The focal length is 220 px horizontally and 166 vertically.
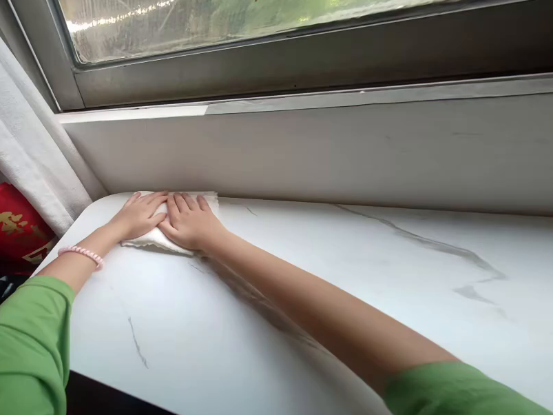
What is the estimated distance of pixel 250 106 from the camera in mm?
360

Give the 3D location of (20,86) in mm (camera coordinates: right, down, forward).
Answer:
(-316, -248, 200)

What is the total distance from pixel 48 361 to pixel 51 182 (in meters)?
0.344

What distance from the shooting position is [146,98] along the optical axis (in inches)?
15.23

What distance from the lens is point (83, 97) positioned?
0.349 meters

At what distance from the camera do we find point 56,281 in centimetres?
15.3

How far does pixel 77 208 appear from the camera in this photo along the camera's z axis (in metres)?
0.343

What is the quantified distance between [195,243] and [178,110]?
0.273 metres

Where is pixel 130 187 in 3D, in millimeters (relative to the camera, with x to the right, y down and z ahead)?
(-264, -66, 422)

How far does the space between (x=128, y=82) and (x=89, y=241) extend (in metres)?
0.379

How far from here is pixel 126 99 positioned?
1.238ft

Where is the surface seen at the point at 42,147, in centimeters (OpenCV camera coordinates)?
(-32.8, -14.4, 24.3)

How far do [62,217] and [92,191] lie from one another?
112 millimetres

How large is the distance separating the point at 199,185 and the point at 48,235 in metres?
0.343

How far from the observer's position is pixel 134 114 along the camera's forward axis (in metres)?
0.328

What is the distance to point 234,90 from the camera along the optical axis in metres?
0.418

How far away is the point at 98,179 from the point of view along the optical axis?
394mm
